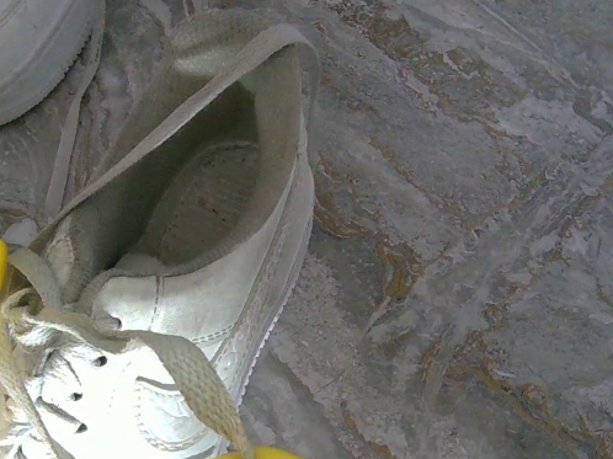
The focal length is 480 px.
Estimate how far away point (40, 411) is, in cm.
14.2
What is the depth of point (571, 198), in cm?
24.8
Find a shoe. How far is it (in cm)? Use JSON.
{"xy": [140, 305], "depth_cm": 13.9}
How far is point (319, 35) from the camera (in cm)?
28.6
